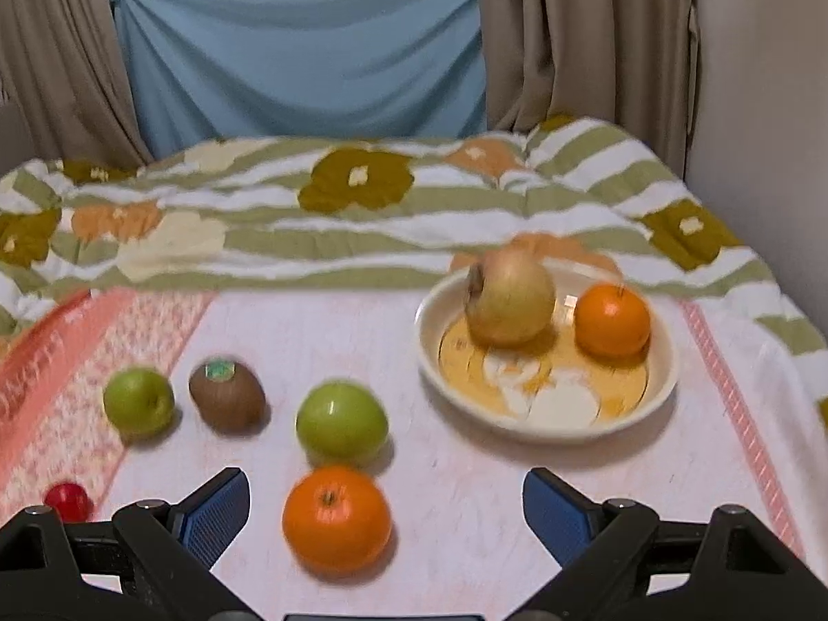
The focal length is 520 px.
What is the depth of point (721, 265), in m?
0.728
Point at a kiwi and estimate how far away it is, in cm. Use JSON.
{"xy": [231, 401], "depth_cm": 34.0}
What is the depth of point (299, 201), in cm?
105.2
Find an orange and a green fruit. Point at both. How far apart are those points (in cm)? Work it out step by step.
Orange: pixel (334, 513), depth ~ 25.5 cm
Green fruit: pixel (342, 419), depth ~ 30.1 cm
Offset across the image ~ 4.3 cm
Depth offset = 30.1 - 25.5 = 4.6 cm
Distance = sqrt(offset across the image**2 + depth offset**2) = sqrt(4.3**2 + 4.6**2) = 6.3 cm
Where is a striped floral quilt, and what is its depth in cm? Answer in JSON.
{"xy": [242, 211], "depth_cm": 104.2}
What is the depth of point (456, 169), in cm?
98.9
